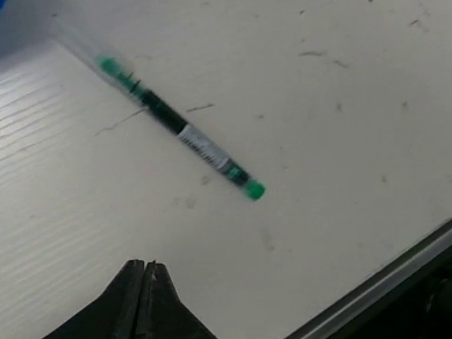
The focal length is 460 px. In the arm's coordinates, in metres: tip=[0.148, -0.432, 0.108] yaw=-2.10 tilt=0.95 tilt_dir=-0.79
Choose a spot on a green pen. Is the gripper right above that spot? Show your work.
Green pen: at (102, 59)
Where the gripper would land: (92, 255)
Gap right in the picture ≈ 0.003 m
Gap up in the picture ≈ 0.101 m
Picture right, in the arm's axes = (cos(yaw), sin(yaw)) = (cos(-2.10), sin(-2.10)) = (-0.505, -0.863)
Picture up, in the arm's axes = (-sin(yaw), cos(yaw)) = (0.863, -0.505)
Move = gap right · picture right + gap up · picture up = 0.003 · (-0.505, -0.863) + 0.101 · (0.863, -0.505) = (0.086, -0.054) m
New position = tip + move = (0.148, -0.432) + (0.086, -0.054) = (0.234, -0.486) m
Length of the move = √(0.086² + (-0.054)²) = 0.102 m
Lined up (within 0.02 m)? 0.102 ≥ 0.02, so no
